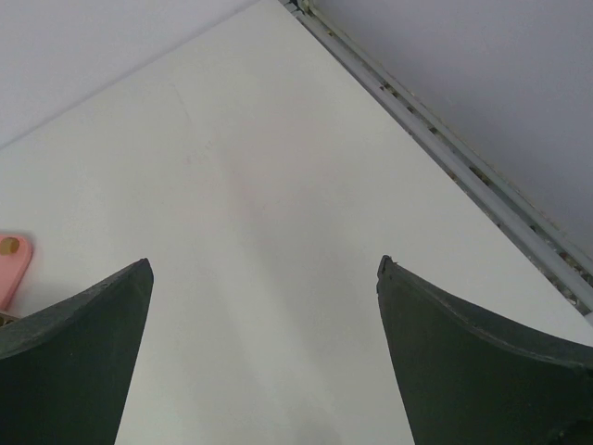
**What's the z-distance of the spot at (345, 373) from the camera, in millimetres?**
Approximately 357 mm

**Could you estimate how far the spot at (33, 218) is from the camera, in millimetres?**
Approximately 545 mm

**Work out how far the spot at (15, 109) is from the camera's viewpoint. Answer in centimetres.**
Approximately 61.4 cm

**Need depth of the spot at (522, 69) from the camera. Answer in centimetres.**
Approximately 36.0 cm

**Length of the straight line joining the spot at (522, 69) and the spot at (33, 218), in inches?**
Approximately 24.3 in

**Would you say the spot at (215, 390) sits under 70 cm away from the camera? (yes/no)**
Yes

